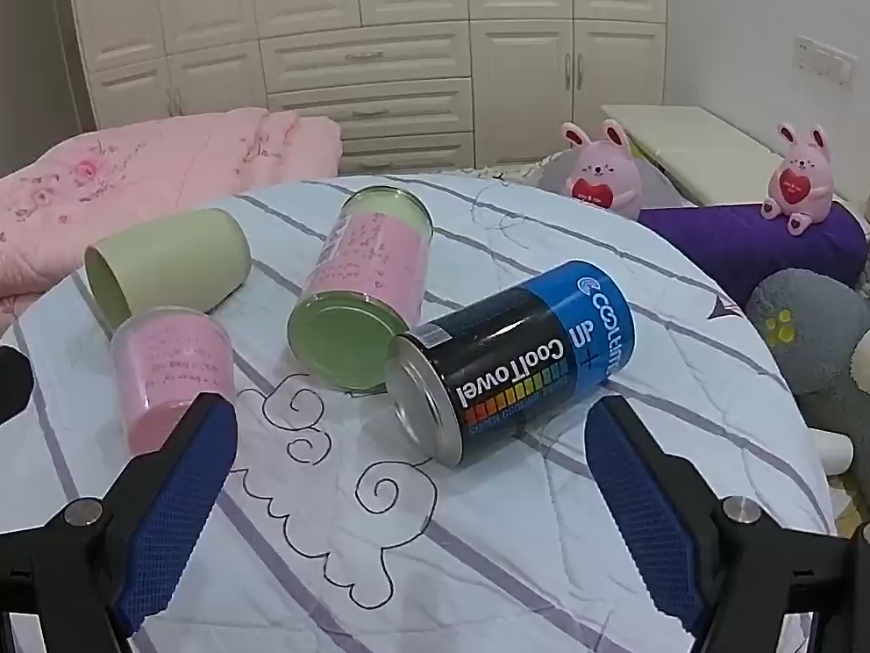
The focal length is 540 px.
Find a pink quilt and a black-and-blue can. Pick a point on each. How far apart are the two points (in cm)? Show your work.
Pink quilt: pixel (21, 233), depth: about 84.3 cm
Black-and-blue can: pixel (508, 359), depth: about 22.1 cm
Gap in the image plane: about 79.1 cm
Depth gap = 84.3 - 22.1 = 62.2 cm
Straight-line distance = sqrt(gap in the image plane^2 + depth gap^2) = sqrt(79.1^2 + 62.2^2) = 100.6 cm
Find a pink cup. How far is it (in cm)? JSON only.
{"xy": [172, 355], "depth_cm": 23.9}
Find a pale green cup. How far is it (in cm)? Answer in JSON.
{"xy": [191, 260], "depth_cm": 33.1}
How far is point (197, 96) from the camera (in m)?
1.96
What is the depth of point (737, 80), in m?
1.40
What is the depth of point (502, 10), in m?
1.82
